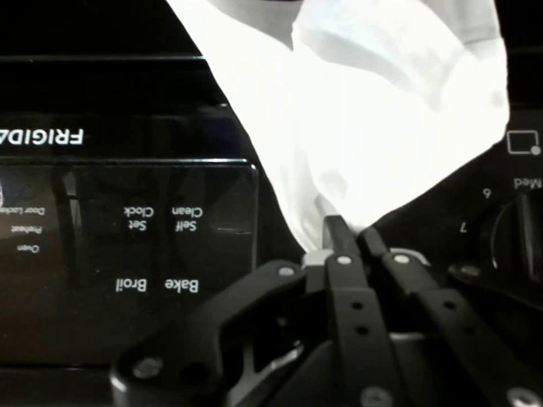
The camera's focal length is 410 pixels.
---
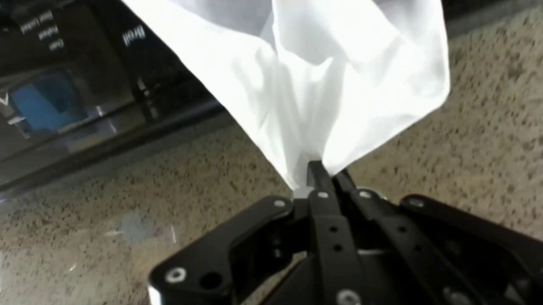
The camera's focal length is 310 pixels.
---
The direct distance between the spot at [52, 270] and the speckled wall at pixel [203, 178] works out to 20.1 cm.
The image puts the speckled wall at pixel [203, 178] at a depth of 29.3 cm.
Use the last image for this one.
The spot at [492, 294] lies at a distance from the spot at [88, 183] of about 35.3 cm.
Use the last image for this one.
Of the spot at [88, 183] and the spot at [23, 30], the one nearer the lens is the spot at [23, 30].
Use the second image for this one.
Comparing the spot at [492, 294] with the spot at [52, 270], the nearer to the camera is the spot at [492, 294].
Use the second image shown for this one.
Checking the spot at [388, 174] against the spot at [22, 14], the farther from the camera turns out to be the spot at [388, 174].
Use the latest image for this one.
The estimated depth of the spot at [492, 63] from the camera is 23.7 cm.
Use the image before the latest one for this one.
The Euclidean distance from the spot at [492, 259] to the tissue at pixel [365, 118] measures 7.6 cm.
